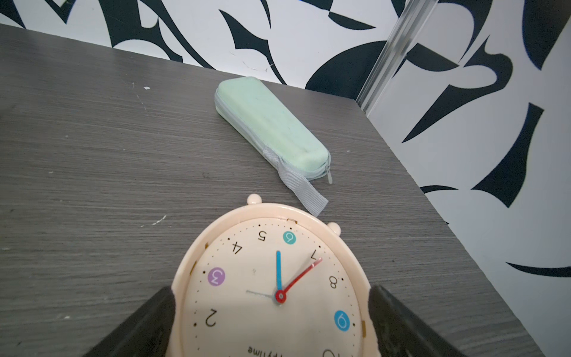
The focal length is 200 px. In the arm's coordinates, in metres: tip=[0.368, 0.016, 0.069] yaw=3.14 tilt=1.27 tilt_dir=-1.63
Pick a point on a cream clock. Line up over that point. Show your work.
Cream clock: at (271, 278)
Where the gripper would land: (262, 312)
Error right in the picture ≈ 0.006 m
Error up in the picture ≈ 0.019 m
Picture right, in the arm's axes = (cos(yaw), sin(yaw)) = (cos(3.14), sin(3.14)) = (-1.000, 0.002)
Picture up, in the arm's axes = (-sin(yaw), cos(yaw)) = (-0.002, -1.000)
Move = error right × picture right + error up × picture up = 0.006 × (-1.000, 0.002) + 0.019 × (-0.002, -1.000) = (-0.006, -0.019) m
New position = tip + move = (0.368, 0.016) + (-0.006, -0.019) = (0.362, -0.003) m
Distance to move = √((-0.006)² + (-0.019)²) = 0.01992 m
Lined up already (within 0.02 m)? 0.01992 < 0.02, so yes
